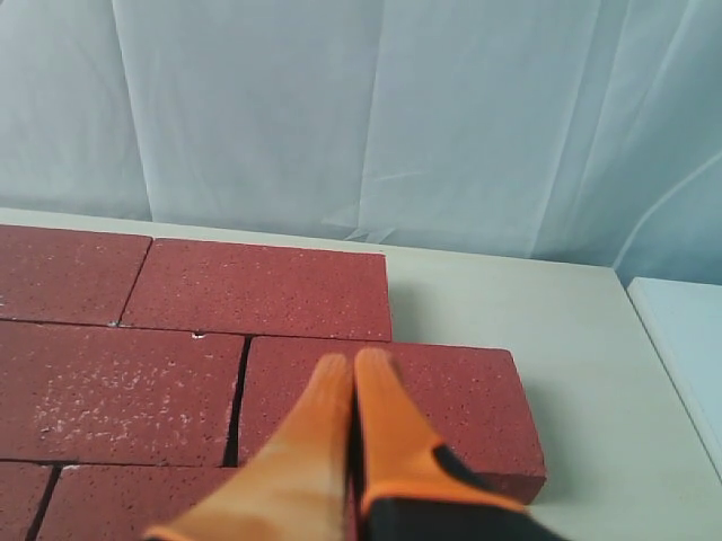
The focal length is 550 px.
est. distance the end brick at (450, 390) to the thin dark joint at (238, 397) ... 17.4 cm
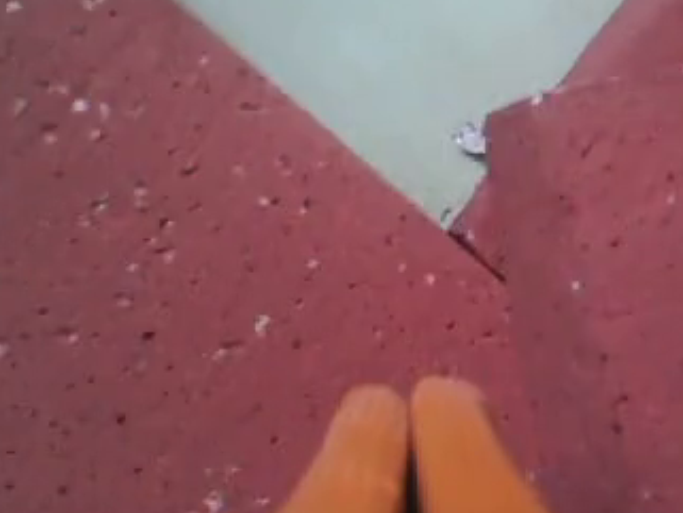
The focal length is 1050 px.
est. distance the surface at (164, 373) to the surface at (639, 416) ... 9.1 cm
